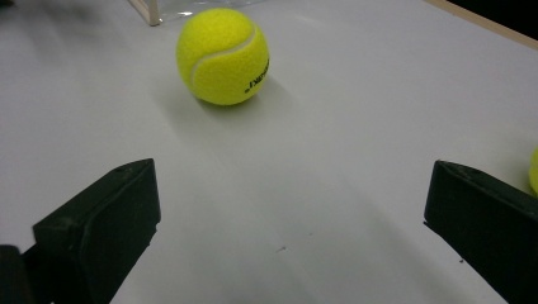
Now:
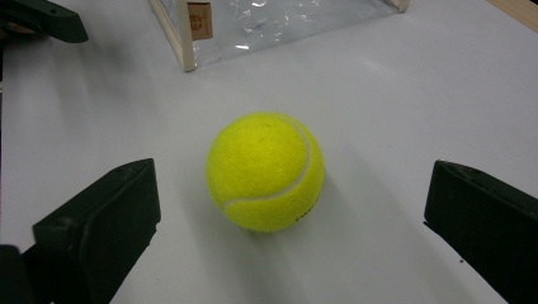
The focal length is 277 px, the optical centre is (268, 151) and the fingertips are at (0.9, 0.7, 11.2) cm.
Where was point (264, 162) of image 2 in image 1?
[220, 26]
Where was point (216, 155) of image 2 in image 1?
[184, 32]
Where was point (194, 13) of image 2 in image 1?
out of view
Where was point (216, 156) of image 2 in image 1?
[184, 33]
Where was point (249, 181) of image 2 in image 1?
[210, 40]
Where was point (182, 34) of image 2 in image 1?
out of view
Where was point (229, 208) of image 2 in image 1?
[196, 69]
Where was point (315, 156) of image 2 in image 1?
[259, 31]
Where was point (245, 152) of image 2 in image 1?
[206, 22]
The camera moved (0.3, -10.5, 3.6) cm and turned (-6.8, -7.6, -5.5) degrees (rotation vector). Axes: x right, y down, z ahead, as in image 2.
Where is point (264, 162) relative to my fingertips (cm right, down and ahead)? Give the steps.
Match in image 1: (220, 26)
Lens distortion: small
With the camera's turn undone = (220, 26) rotated by (6.8, 7.6, 5.5) degrees = (270, -17)
Shift in y = -17 - 162 = -179 px
Pixels from centre = -17 - 151 = -168 px
Depth = (focal length * move down - pixels from centre * move ahead) / shift = (277 * (-10.5) - (-168) * 3.6) / (-179) = (-2908.5 - (-604.8)) / (-179) = -2303.7 / (-179) = 12.9 cm
Right of the camera = (x - centre x) * depth / focal length = (264 - 268) * 12.9 / 277 = -0.2 cm
Down from the camera = (y - centre y) * depth / focal length = (162 - 151) * 12.9 / 277 = 0.5 cm
Offset = (right, down, depth) - fingertips = (-0.2, 0.5, 12.9) - (0.9, 0.7, 11.2) = (-1.1, -0.2, 1.7) cm
Would the fingertips close on that exact spot? no
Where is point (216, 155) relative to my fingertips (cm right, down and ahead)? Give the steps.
Match in image 1: (184, 32)
Lens distortion: small
With the camera's turn undone = (184, 32) rotated by (6.8, 7.6, 5.5) degrees = (233, -11)
Shift in y = -11 - 155 = -166 px
Pixels from centre = -11 - 151 = -162 px
Depth = (focal length * move down - pixels from centre * move ahead) / shift = (277 * (-10.5) - (-162) * 3.6) / (-166) = (-2908.5 - (-583.2)) / (-166) = -2325.3 / (-166) = 14.0 cm
Right of the camera = (x - centre x) * depth / focal length = (216 - 268) * 14.0 / 277 = -2.6 cm
Down from the camera = (y - centre y) * depth / focal length = (155 - 151) * 14.0 / 277 = 0.2 cm
Offset = (right, down, depth) - fingertips = (-2.6, 0.2, 14.0) - (0.9, 0.7, 11.2) = (-3.5, -0.5, 2.8) cm
Would the fingertips close on that exact spot? no
